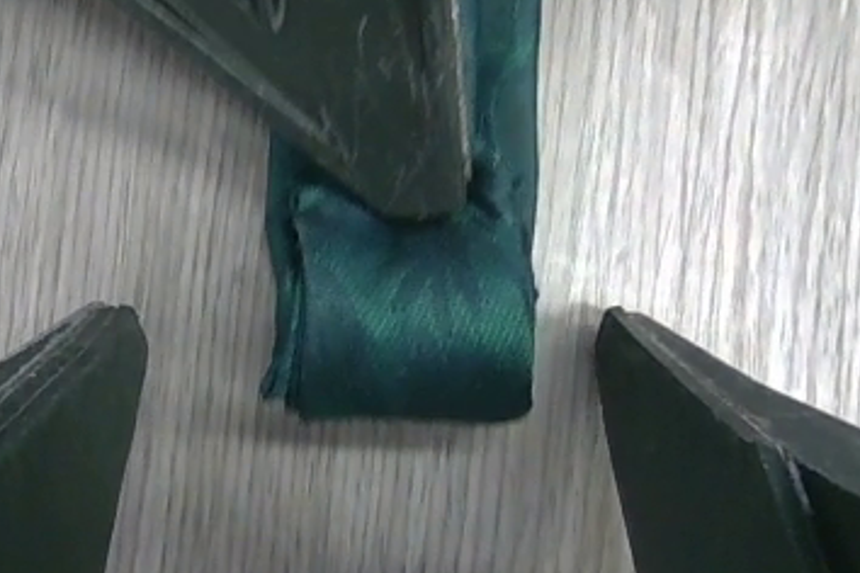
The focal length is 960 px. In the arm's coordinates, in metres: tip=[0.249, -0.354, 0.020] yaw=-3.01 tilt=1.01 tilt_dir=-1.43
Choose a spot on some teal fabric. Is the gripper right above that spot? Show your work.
Teal fabric: at (402, 319)
Spot straight below the gripper: (369, 333)
Error right in the picture ~ 0.005 m
Error up in the picture ~ 0.002 m
Picture right, in the arm's axes = (cos(yaw), sin(yaw)) = (cos(-3.01), sin(-3.01)) = (-0.991, -0.131)
Picture up, in the arm's axes = (-sin(yaw), cos(yaw)) = (0.131, -0.991)
Move = error right * picture right + error up * picture up = 0.005 * (-0.991, -0.131) + 0.002 * (0.131, -0.991) = (-0.005, -0.003) m
New position = tip + move = (0.249, -0.354) + (-0.005, -0.003) = (0.244, -0.357) m
Length of the move = sqrt((-0.005)**2 + (-0.003)**2) = 0.006 m
Lined up (within 0.02 m)? 0.006 < 0.02, so yes
